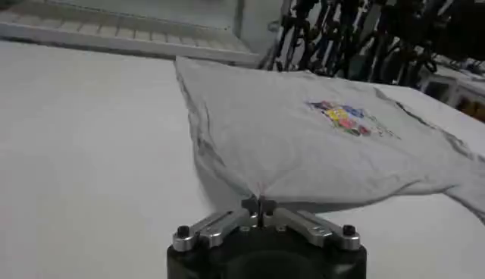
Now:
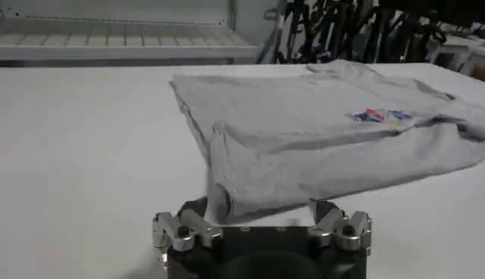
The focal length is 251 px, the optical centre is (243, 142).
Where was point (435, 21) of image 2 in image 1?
[429, 51]
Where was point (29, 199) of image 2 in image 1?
[36, 146]
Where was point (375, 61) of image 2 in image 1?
[369, 81]
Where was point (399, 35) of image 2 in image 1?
[395, 60]
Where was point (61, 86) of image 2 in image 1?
[71, 65]
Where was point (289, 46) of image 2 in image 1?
[288, 58]
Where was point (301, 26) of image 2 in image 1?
[301, 40]
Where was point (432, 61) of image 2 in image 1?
[422, 89]
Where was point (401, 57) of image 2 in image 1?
[393, 81]
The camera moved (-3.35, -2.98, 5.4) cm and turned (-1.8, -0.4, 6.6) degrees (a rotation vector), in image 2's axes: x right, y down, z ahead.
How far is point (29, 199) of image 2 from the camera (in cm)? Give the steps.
Same point in image 1: (36, 146)
Lens distortion: small
Corrected for the turn = (36, 146) rotated by (1.8, 0.4, -6.6) degrees = (41, 162)
Shift in y = 162 − 199 = -37 px
Pixels from centre = 162 − 142 = 20 px
Depth = (focal length × move down − pixels from centre × move ahead) / shift = (251 × (-2.98) − 20 × 5.4) / (-37) = (-747.98 − 108) / (-37) = -855.98 / (-37) = 23.1 cm
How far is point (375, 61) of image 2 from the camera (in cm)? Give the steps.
Same point in image 1: (369, 81)
Lens distortion: small
Corrected for the turn = (369, 81) rotated by (1.8, 0.4, -6.6) degrees = (364, 58)
Shift in x = 364 − 375 = -11 px
Pixels from centre = 364 − 243 = 121 px
Depth = (focal length × move right − pixels from centre × move ahead) / shift = (251 × (-3.35) − 121 × 5.4) / (-11) = (-840.85 − 653.4) / (-11) = -1494.25 / (-11) = 135.8 cm
